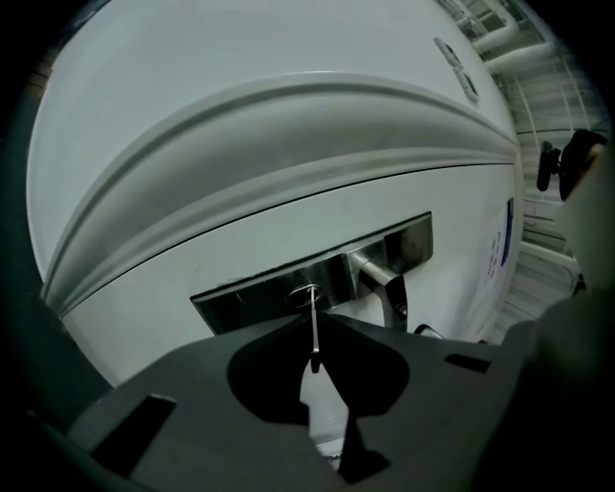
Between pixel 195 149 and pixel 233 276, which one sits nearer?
pixel 195 149

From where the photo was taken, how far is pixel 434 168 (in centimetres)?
16.5

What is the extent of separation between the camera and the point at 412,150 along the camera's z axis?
0.475 ft

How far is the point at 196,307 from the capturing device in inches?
5.08

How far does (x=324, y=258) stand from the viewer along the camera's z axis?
5.71 inches

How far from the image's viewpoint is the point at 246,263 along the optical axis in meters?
0.138

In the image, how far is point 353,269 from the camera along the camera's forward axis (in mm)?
147

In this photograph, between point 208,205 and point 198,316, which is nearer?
point 208,205

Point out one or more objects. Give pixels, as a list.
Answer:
- thin key (314, 332)

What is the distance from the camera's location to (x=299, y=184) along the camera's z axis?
13.2 centimetres

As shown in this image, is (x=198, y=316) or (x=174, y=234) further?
(x=198, y=316)

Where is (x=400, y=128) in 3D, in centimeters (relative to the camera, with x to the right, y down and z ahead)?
(10.5, -13.5, 12.5)

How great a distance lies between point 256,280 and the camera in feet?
0.455

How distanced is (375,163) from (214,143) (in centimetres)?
15.8

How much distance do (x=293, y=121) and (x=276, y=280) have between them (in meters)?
0.144

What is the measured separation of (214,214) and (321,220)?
0.105m

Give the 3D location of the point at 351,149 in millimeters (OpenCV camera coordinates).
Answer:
(42, -97, 129)

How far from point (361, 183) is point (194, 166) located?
6.41 inches
